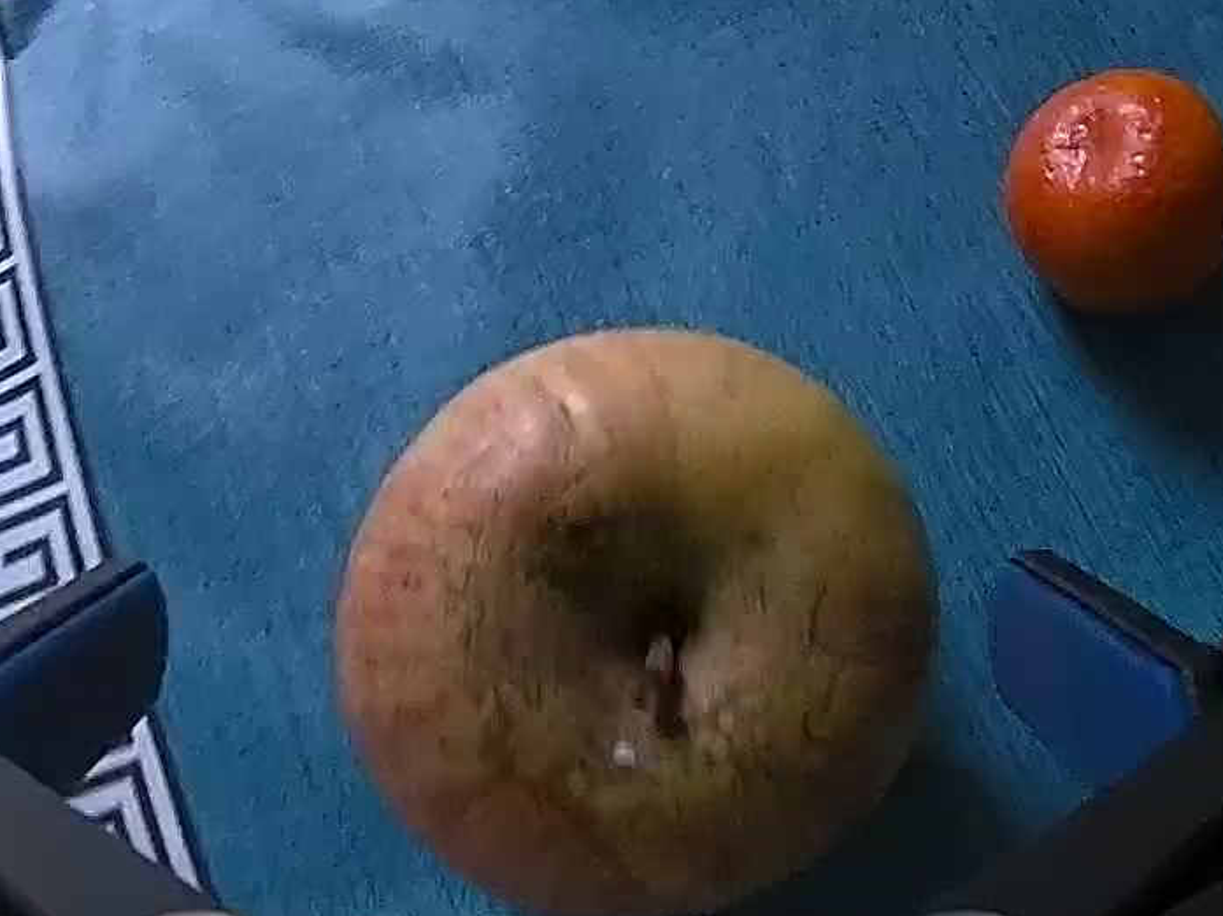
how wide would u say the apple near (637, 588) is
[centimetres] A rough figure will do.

7 centimetres.

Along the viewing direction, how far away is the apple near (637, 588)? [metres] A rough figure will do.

0.14 metres.

